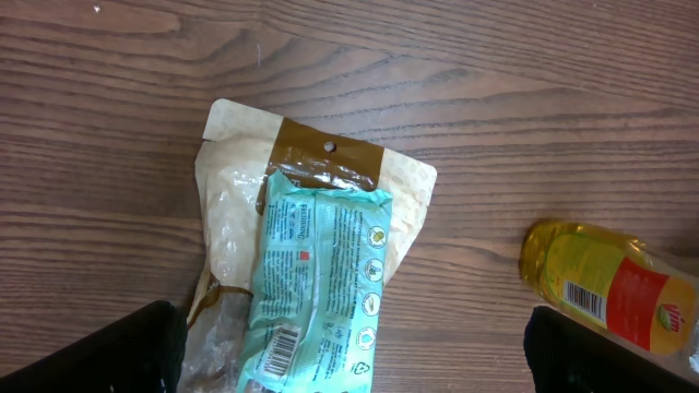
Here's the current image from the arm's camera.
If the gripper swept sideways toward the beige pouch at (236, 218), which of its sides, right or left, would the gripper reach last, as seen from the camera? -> Left.
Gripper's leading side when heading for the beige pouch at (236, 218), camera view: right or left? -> Left.
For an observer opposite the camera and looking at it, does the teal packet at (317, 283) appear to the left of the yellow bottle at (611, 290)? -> No.
